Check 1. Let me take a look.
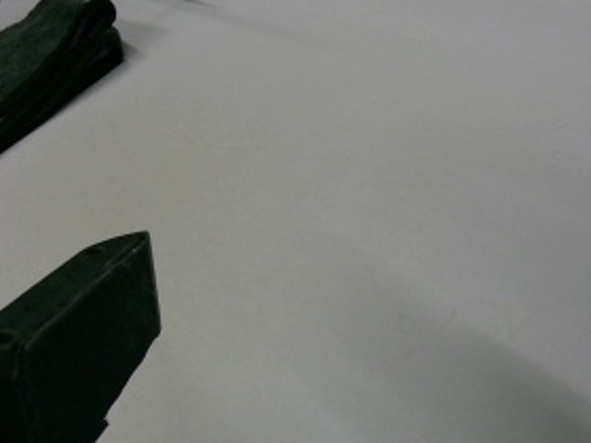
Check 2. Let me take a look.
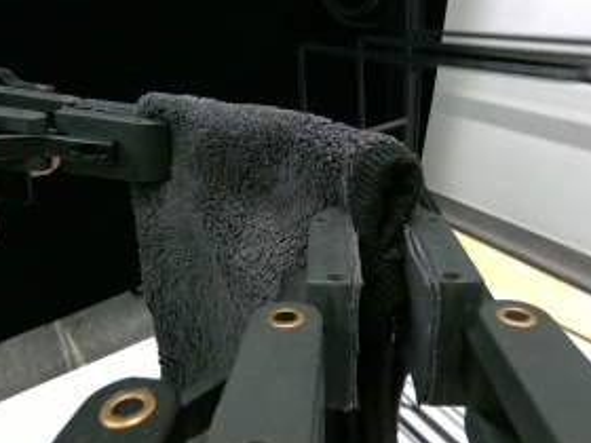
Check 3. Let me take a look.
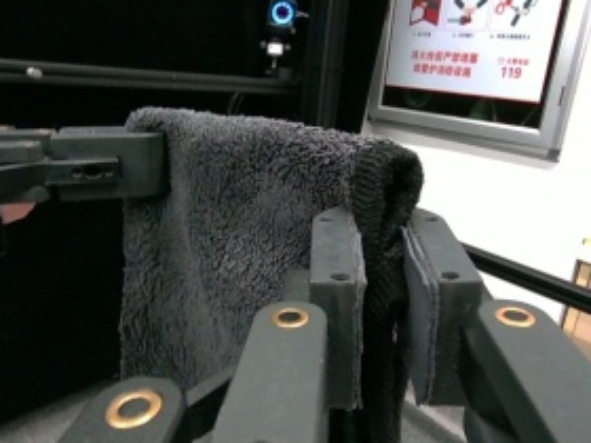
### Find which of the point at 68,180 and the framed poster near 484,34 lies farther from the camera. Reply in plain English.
Out of the point at 68,180 and the framed poster near 484,34, the one further from the camera is the framed poster near 484,34.

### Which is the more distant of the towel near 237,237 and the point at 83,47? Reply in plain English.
Comparing the point at 83,47 and the towel near 237,237, the more distant object is the point at 83,47.

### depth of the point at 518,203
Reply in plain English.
The point at 518,203 sits 1208 mm from the camera.

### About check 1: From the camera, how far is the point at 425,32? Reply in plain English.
From the lens, the point at 425,32 is about 247 mm away.

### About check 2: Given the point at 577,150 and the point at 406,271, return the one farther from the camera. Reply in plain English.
In terms of distance to the camera, between the point at 577,150 and the point at 406,271 the larger belongs to the point at 577,150.

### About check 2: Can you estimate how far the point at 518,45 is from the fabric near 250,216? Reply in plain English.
Going straight from the fabric near 250,216 to the point at 518,45 covers 1507 mm.

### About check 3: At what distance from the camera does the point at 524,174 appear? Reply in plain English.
The point at 524,174 sits 1183 mm from the camera.

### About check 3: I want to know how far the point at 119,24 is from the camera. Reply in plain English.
The distance between the lens and the point at 119,24 is 1042 mm.

